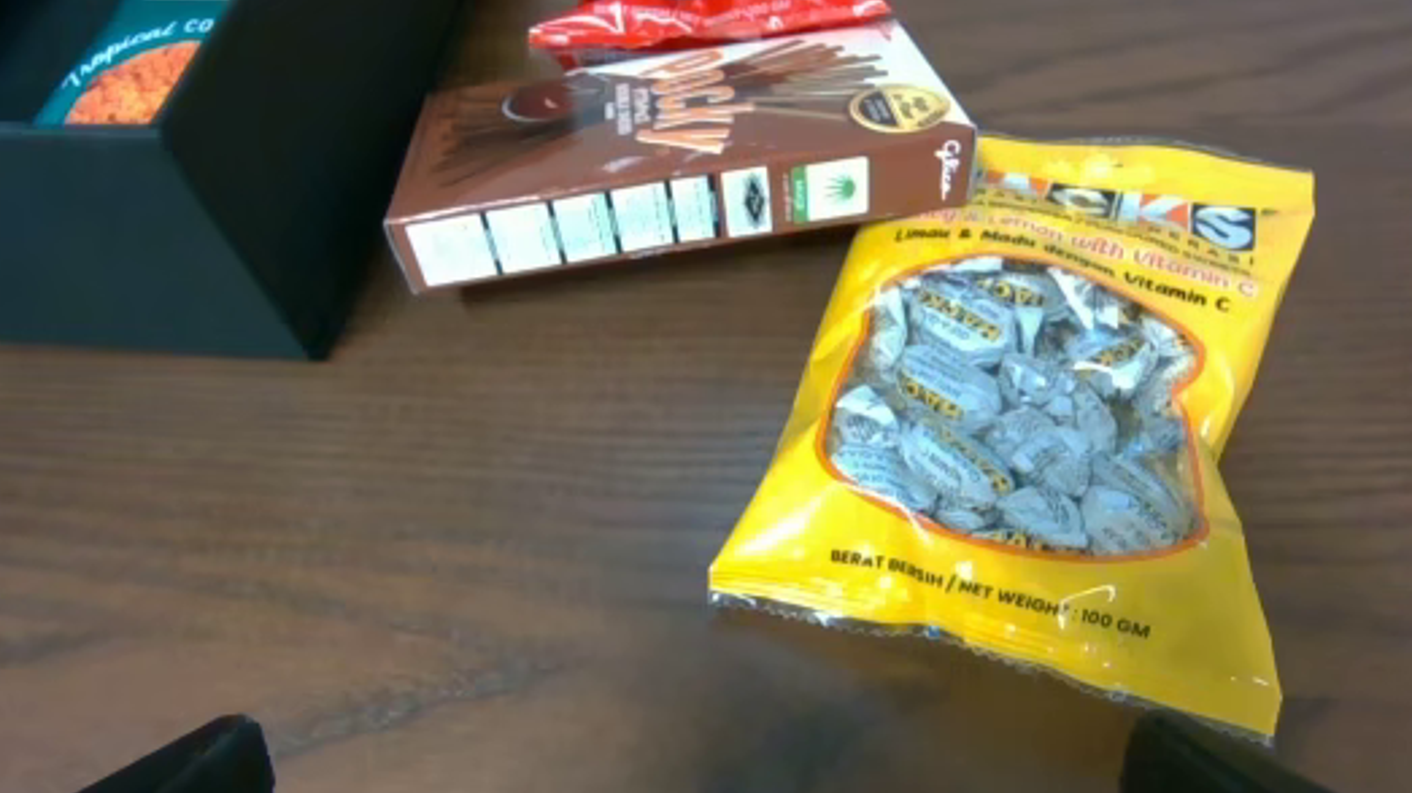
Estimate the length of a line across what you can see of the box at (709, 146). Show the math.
Actual size ≈ 14.3 cm
Edges: (396, 195), (959, 108)
Size in the image = √((959 − 396)² + (195 − 108)²) = 570 px
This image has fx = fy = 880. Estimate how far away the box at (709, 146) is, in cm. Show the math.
Distance = focal length × actual size / size in the image = 880 × 14.3 / 570 = 22.1 cm
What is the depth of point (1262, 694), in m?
0.161
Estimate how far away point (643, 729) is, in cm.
18.6
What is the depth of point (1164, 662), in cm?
16.6
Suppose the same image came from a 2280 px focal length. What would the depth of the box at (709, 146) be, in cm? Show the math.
Distance = focal length × actual size / size in the image = 2280 × 14.3 / 570 = 57.2 cm
